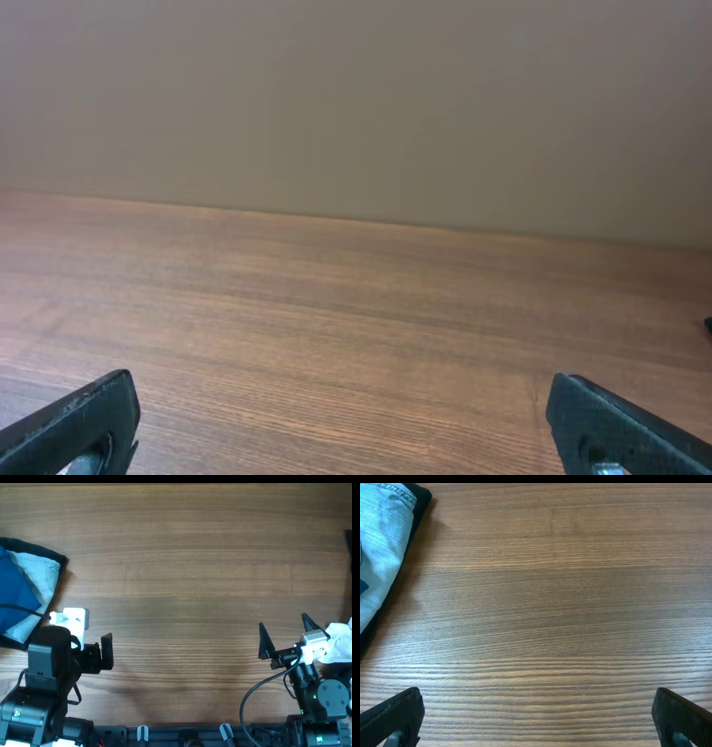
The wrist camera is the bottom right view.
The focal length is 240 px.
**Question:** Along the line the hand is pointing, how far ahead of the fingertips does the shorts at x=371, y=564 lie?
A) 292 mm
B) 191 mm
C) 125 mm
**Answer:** B)

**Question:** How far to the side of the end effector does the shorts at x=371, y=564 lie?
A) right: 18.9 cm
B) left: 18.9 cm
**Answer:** B)

